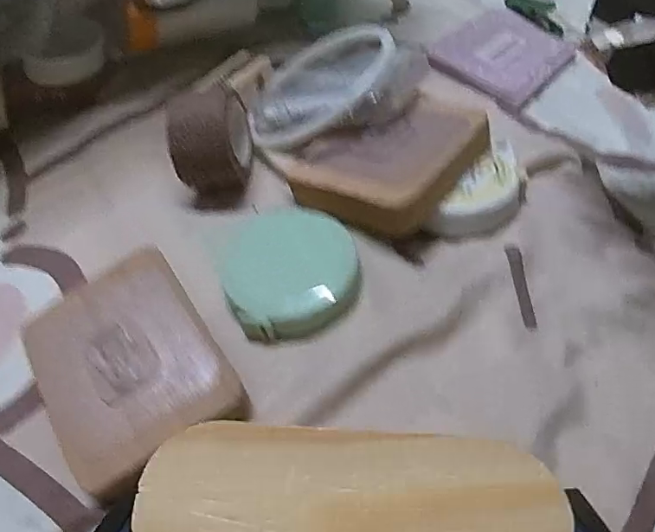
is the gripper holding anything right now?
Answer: it looks like it's got a pale, wood-coloured piece with rounded ends between its black fingers.
Tell me how far into the scene the brown tape roll at pixel column 209, row 142 sits, measured from the camera. (Unit: centimetres) A rough figure will do. Format: JSON
Answer: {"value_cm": 20}
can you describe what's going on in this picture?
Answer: a bunch of small items are scattered over a wrinkled, light-coloured patterned cloth. there's a shiny mint green round case in the middle, with brown square blocks, a brown roll and a clear round item with a pale rim around it. more clutter sits in the blurry background.
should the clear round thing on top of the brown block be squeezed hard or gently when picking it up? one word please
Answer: gently
